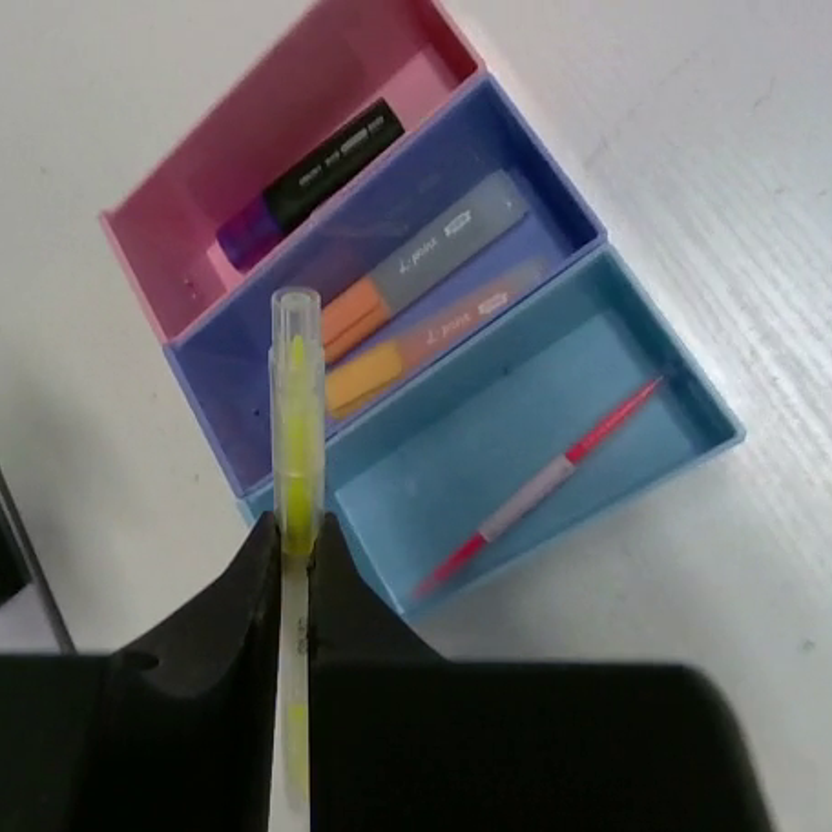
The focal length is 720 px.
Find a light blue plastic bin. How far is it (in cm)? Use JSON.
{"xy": [438, 455], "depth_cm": 32.5}
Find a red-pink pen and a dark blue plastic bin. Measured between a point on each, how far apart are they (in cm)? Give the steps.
Red-pink pen: pixel (564, 464), depth ≈ 29.3 cm
Dark blue plastic bin: pixel (480, 135), depth ≈ 27.2 cm
Gap across the image ≈ 13.2 cm
Depth gap = 29.3 - 27.2 = 2.1 cm
Distance = √(gap across the image² + depth gap²) = √(13.2² + 2.1²) = 13.4 cm
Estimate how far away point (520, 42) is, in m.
0.310
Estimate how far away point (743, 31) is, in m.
0.270
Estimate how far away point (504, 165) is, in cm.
29.9
